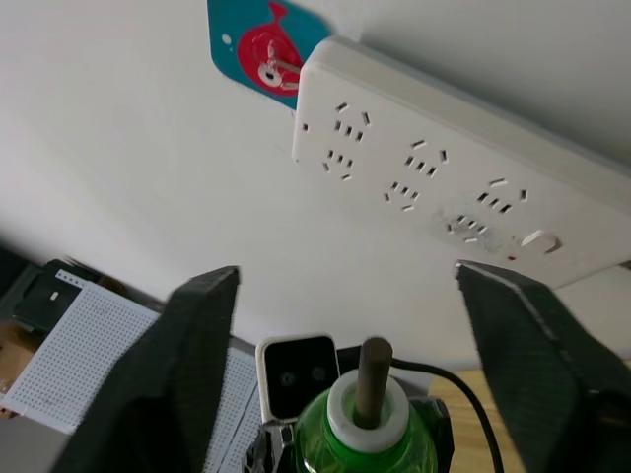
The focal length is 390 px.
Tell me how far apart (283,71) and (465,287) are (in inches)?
7.03

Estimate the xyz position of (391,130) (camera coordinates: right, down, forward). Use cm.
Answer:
(3.7, -5.0, 18.6)

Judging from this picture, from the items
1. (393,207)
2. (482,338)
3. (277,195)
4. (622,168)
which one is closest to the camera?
(482,338)

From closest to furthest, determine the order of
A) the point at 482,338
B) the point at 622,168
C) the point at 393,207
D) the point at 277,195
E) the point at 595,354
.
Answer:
the point at 595,354, the point at 482,338, the point at 622,168, the point at 393,207, the point at 277,195

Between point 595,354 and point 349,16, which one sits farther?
point 349,16

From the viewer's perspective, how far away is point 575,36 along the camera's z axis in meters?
0.155

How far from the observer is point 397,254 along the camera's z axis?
38.2 cm

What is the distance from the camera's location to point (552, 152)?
0.167 metres

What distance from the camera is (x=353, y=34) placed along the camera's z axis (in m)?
0.193

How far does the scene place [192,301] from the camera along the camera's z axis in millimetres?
79

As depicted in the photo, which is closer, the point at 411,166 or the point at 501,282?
the point at 501,282

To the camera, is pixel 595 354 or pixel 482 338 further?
pixel 482 338

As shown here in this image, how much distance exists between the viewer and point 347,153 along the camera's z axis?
21.5 centimetres

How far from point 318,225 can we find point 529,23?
0.263 metres

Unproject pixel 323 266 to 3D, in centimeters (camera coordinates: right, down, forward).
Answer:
(1.1, 4.1, 48.9)

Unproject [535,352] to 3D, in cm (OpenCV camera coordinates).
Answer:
(4.0, 2.1, 6.8)

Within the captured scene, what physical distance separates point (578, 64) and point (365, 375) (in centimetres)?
16.3

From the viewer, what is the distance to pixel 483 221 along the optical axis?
8.27 inches

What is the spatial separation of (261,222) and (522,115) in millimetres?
307

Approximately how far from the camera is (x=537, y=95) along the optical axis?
0.181 meters

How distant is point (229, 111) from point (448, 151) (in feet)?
0.579

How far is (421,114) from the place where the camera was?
17.1 centimetres

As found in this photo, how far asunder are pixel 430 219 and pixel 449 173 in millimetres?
45
